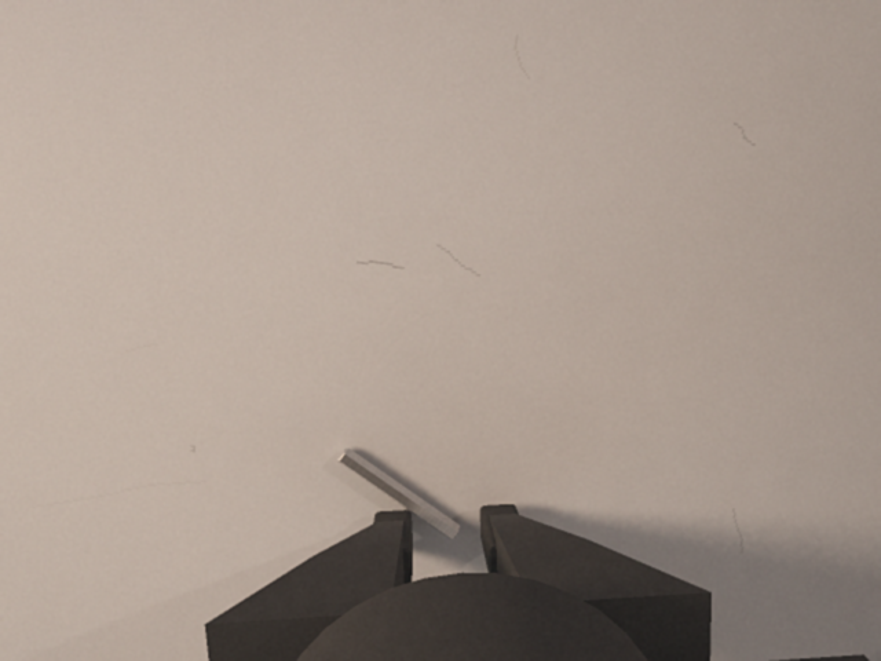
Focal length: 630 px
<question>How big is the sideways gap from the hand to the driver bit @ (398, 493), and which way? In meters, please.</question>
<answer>0.012 m left, more or less.</answer>
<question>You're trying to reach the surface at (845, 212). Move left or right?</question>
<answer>Pretty sure it's right.</answer>
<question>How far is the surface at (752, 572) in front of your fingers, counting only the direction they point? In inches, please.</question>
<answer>Around 0.2 in forward.</answer>
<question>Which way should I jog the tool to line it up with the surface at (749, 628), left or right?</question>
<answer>That's right.</answer>
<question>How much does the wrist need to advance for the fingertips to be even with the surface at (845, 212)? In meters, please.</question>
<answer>0.005 m in the pointing direction.</answer>
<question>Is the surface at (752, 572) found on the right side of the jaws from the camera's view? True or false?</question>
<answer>true</answer>
